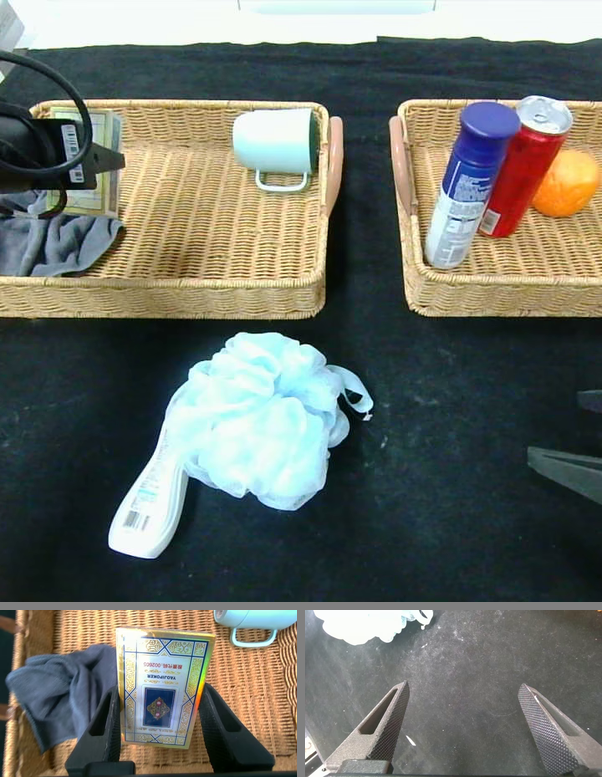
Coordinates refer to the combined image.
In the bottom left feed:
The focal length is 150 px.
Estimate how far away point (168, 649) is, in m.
0.09
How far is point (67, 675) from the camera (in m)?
0.19
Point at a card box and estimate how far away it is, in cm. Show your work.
Location: (160, 661)
Edge pixels: (118, 684), (202, 691)
Size in the image = √((202 - 118)² + (691 - 684)²) = 84 px
Actual size ≈ 5.7 cm
Depth = focal length × actual size / size in the image = 150 × 5.7 / 84 = 10.2 cm
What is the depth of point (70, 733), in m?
0.22
